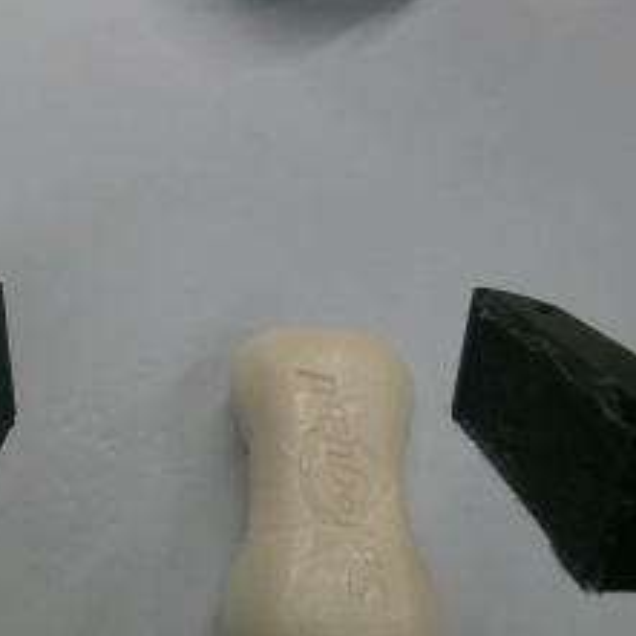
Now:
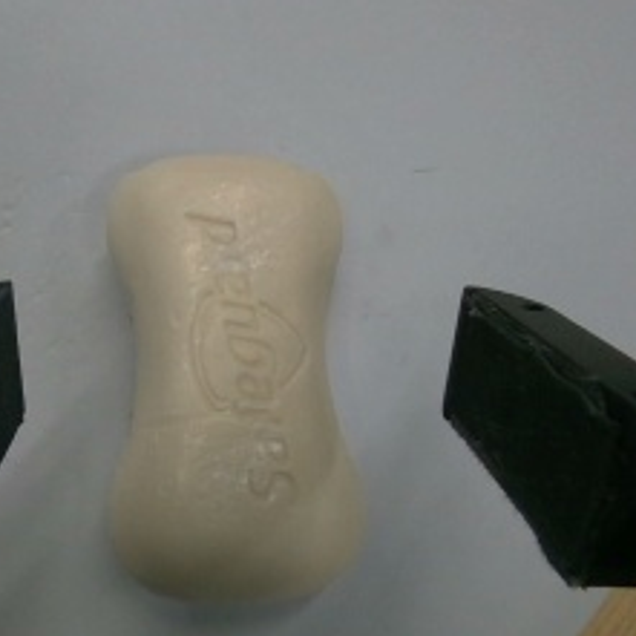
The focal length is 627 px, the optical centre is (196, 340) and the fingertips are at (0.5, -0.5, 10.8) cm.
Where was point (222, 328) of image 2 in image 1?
[325, 457]
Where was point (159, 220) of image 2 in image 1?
[275, 373]
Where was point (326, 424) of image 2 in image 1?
[410, 542]
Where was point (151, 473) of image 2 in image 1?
[265, 570]
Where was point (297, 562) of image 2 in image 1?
out of view
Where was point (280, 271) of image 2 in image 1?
[370, 417]
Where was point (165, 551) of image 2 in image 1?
out of view
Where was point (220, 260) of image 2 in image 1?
[323, 405]
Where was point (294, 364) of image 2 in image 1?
[383, 490]
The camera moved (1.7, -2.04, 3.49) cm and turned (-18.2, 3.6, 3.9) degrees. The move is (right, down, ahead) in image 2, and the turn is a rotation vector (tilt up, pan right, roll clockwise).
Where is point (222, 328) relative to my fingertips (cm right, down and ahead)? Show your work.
Match in image 1: (325, 457)
Lens distortion: small
Corrected for the turn = (325, 457) rotated by (18.2, -3.6, -3.9) degrees = (284, 248)
Parallax in y = 248 - 328 = -80 px
Pixels from centre = 248 - 340 = -92 px
Depth = (focal length × move down - pixels from centre × move ahead) / parallax = (627 × (-2.04) - (-92) × 3.49) / (-80) = (-1279.08 - (-321.08)) / (-80) = -958 / (-80) = 12.0 cm
Right of the camera = (x - centre x) × depth / focal length = (222 - 196) × 12.0 / 627 = 0.5 cm
Down from the camera = (y - centre y) × depth / focal length = (328 - 340) × 12.0 / 627 = -0.2 cm
Offset = (right, down, depth) - fingertips = (0.5, -0.2, 12.0) - (0.5, -0.5, 10.8) = (0.0, 0.3, 1.2) cm
If I closed now, would that point be between the fingertips? maybe
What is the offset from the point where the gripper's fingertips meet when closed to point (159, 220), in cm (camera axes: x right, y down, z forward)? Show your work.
Match in image 1: (275, 373)
Lens distortion: small
Corrected for the turn = (275, 373) rotated by (18.2, -3.6, -3.9) degrees = (232, 166)
Parallax in x = 232 - 159 = 73 px
Pixels from centre = 232 - 196 = 36 px
Depth = (focal length × move right - pixels from centre × move ahead) / parallax = (627 × 1.7 - 36 × 3.49) / 73 = (1065.9 - 125.64) / 73 = 940.26 / 73 = 12.9 cm
Right of the camera = (x - centre x) × depth / focal length = (159 - 196) × 12.9 / 627 = -0.8 cm
Down from the camera = (y - centre y) × depth / focal length = (220 - 340) × 12.9 / 627 = -2.5 cm
Offset = (right, down, depth) - fingertips = (-0.8, -2.5, 12.9) - (0.5, -0.5, 10.8) = (-1.3, -2.0, 2.1) cm
If I closed now, would that point be between the fingertips? no
